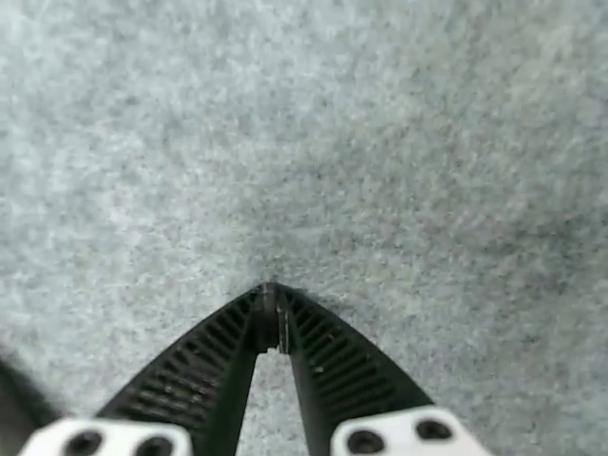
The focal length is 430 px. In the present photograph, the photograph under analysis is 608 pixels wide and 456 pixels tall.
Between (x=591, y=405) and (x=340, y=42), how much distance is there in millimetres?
124

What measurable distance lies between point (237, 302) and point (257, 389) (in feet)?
0.106

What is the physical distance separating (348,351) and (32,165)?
0.087 m

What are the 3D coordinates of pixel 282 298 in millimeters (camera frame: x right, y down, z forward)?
(-3, 19, 112)

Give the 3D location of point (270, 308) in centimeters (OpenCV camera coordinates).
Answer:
(-0.6, 2.2, 11.2)

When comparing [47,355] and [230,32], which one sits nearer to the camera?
[230,32]

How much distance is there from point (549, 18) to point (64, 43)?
10.7 centimetres

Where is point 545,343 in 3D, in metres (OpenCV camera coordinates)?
(0.069, 0.032, 0.119)

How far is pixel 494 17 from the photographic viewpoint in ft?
0.309

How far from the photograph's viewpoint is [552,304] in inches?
4.55

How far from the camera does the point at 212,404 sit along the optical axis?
83 millimetres

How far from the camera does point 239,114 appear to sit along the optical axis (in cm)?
10.1

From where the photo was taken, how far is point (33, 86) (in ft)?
0.329

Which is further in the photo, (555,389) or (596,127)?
(555,389)

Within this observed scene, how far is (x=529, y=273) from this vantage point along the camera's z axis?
11.3 centimetres

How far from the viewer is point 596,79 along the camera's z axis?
9.8 centimetres

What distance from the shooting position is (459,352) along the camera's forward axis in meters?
0.120

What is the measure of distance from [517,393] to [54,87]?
146 mm

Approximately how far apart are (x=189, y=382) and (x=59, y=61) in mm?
77

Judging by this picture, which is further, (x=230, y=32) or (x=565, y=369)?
(x=565, y=369)

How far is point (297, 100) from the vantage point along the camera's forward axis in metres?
0.100
